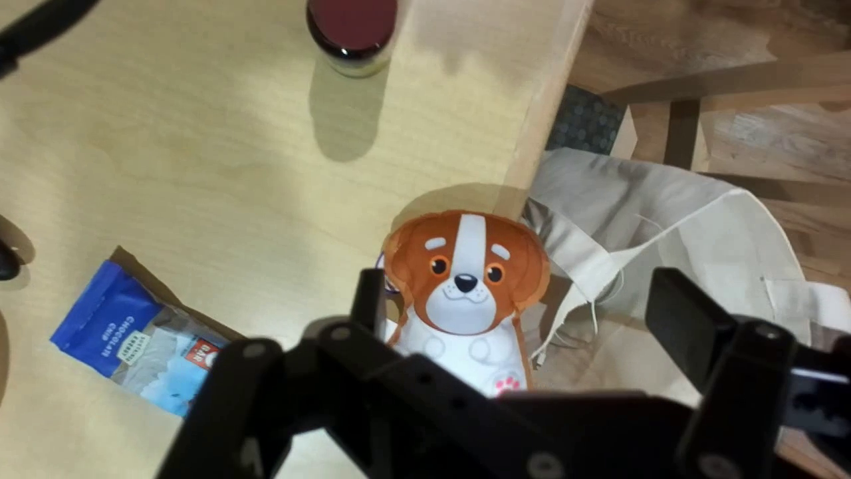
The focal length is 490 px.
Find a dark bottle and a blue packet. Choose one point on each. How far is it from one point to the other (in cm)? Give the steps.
Dark bottle: pixel (350, 24), depth ≈ 23.5 cm
Blue packet: pixel (134, 336), depth ≈ 32.0 cm
Offset in the image plane ≈ 22.8 cm
Depth offset = 32.0 − 23.5 = 8.5 cm
Distance = √(offset in the image plane² + depth offset²) = √(22.8² + 8.5²) = 24.3 cm
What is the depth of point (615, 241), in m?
0.37
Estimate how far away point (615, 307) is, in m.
0.57
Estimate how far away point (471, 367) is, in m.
0.30
